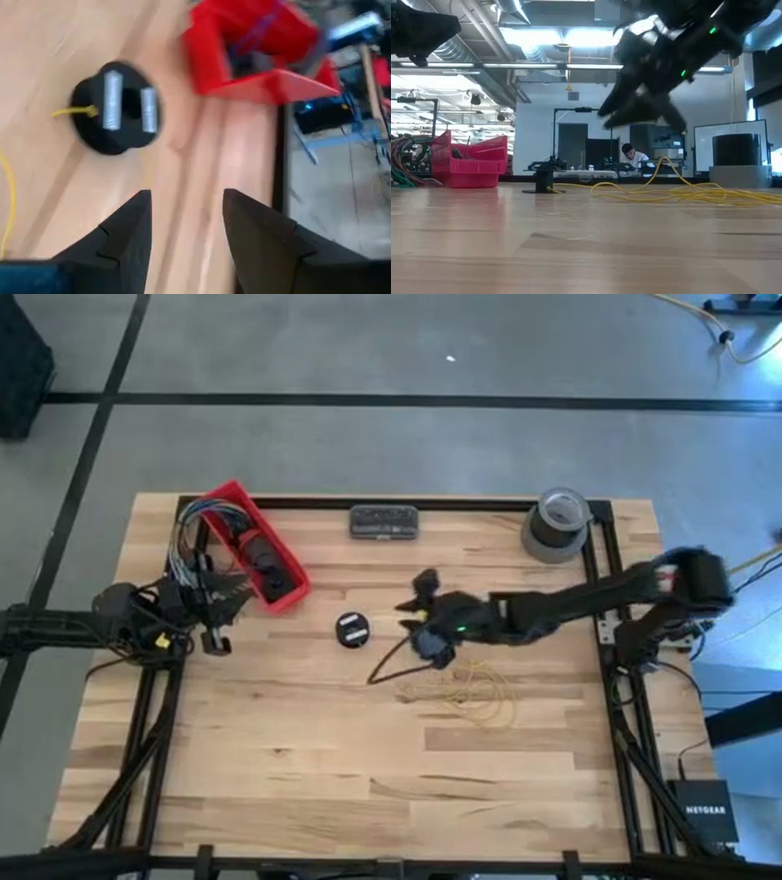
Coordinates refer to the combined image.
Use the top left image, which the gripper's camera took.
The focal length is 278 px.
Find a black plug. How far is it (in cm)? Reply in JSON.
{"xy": [114, 108], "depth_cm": 20.0}
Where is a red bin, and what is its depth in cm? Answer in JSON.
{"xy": [252, 48], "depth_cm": 39.0}
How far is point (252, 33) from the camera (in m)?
0.373
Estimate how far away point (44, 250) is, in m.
0.178
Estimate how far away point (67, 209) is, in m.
0.194
